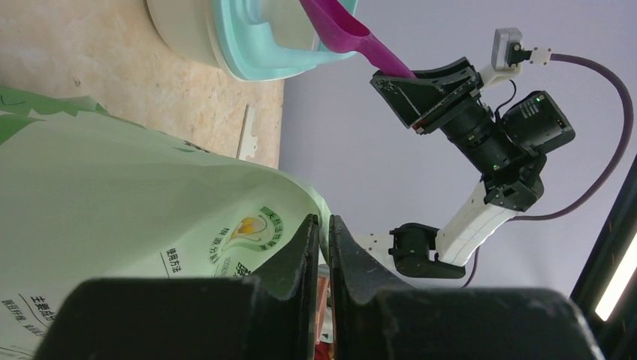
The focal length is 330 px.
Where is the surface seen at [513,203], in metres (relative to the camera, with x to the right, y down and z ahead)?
(0.268, 0.033, 0.455)

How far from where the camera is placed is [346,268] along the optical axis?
84mm

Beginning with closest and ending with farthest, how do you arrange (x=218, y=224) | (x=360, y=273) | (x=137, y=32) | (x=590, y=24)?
(x=360, y=273), (x=218, y=224), (x=137, y=32), (x=590, y=24)

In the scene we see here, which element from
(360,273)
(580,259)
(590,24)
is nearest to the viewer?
(360,273)

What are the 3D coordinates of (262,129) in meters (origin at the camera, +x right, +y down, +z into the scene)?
(-0.141, -0.117, 0.747)

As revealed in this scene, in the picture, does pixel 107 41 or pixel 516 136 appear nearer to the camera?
pixel 107 41

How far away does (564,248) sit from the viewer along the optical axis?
3.103ft

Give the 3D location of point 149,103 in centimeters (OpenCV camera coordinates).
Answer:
(-19.2, -8.5, 35.6)

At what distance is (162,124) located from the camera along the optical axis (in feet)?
1.267

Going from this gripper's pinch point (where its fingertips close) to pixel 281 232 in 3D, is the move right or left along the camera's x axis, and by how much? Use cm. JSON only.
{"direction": "left", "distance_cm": 2.3}

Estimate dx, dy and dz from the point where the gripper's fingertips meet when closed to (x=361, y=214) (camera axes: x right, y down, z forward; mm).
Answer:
(119, 90, 870)

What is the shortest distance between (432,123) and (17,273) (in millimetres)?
403

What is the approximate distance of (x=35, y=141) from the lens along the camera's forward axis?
165 millimetres

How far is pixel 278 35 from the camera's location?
0.700 m

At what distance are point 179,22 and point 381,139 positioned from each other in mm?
690

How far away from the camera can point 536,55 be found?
0.350 meters

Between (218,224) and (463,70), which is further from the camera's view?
(463,70)

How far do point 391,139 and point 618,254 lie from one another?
212.7 centimetres

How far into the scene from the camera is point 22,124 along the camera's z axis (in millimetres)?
172

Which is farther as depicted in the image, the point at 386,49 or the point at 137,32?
the point at 386,49

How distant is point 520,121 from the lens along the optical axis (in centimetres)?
39.4

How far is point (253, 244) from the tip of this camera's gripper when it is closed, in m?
0.058

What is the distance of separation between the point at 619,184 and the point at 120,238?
1.138m

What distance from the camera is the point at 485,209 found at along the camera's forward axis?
1.636 feet

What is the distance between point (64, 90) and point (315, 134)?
726 millimetres

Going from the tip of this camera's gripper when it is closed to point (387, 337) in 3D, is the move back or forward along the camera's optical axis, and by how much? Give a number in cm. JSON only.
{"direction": "back", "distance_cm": 11.6}

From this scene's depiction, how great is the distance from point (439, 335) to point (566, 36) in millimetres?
1001
